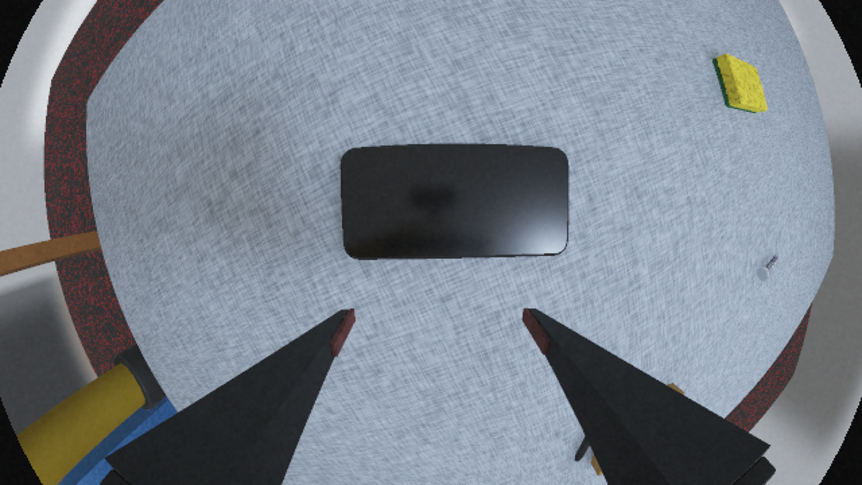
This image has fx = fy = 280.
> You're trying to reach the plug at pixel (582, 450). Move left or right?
Right
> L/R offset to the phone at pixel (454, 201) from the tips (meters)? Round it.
0.01 m to the right
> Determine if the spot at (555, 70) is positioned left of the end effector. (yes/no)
No
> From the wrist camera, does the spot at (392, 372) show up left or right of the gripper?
Left
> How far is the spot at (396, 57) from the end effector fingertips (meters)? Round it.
0.17 m
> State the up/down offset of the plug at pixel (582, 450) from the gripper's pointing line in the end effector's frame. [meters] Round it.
0.20 m down
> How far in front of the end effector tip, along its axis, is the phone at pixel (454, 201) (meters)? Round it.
0.07 m
